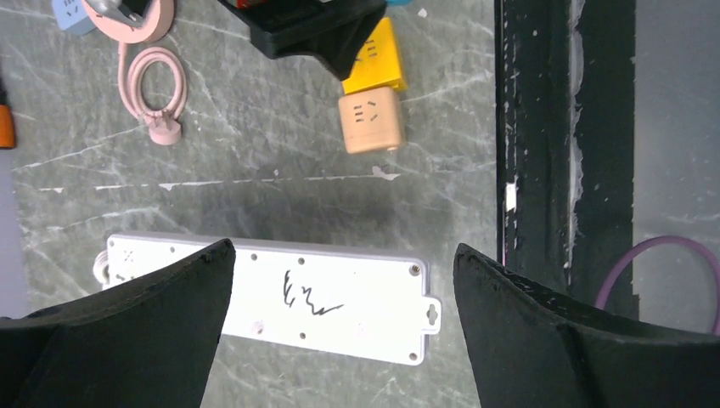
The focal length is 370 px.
| the beige cube @ (371, 118) side-to-side offset from the jaws | Right: 0.016 m |
| tool tip to the yellow cube outlet block @ (376, 72) along axis | 0.241 m |
| the beige cube @ (371, 118) offset from the fingertips along pointing direction | 0.211 m |
| the yellow cube outlet block @ (376, 72) left-right relation to gripper | Right |
